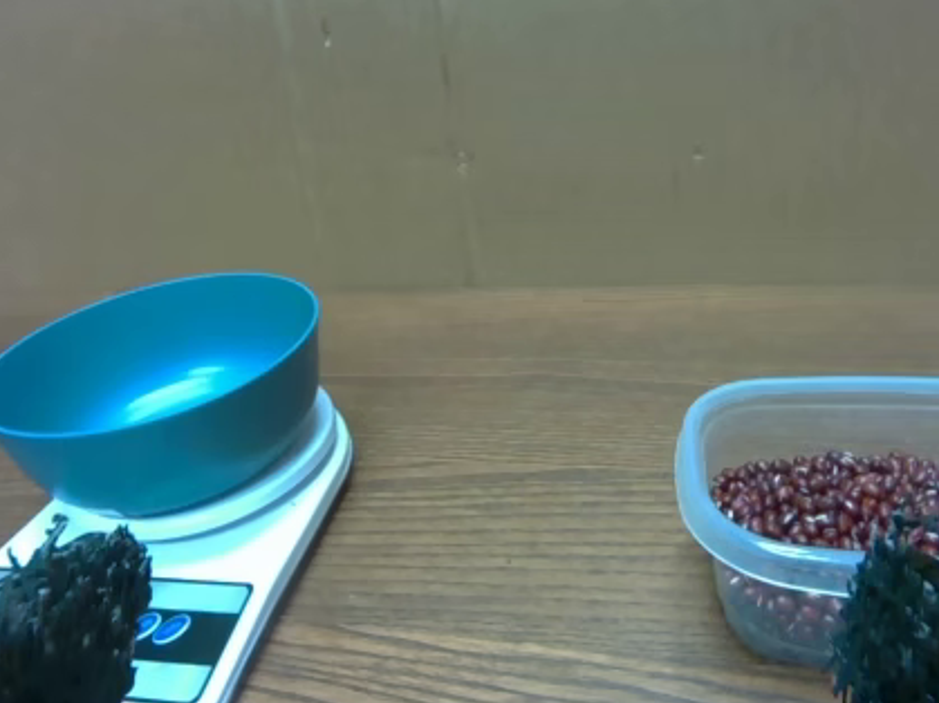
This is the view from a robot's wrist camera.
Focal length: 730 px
What's the remaining forward stroke to the small dark red-maroon beans near [895, 500]? Tell me briefly. Looks like 0.164 m.
How far left or right of the fingertips is the small dark red-maroon beans near [895, 500]? Tell me briefly. Estimate: 0.158 m right.
